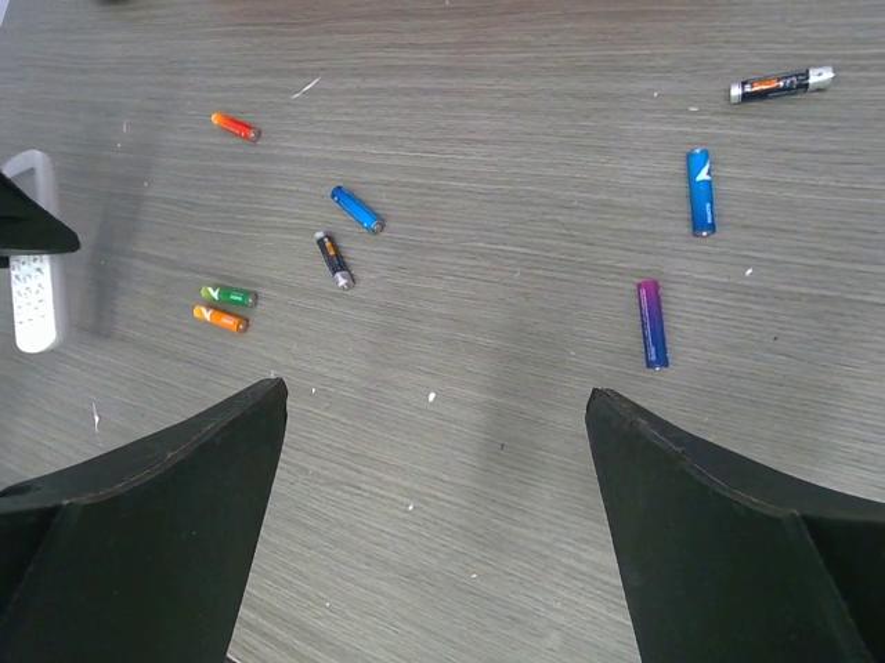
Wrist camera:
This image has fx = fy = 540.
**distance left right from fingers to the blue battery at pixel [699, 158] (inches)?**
right: 4.9 inches

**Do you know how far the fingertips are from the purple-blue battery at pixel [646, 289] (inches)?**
6.1 inches

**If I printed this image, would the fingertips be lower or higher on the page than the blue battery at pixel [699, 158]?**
lower

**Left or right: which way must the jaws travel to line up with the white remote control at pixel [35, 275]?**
left

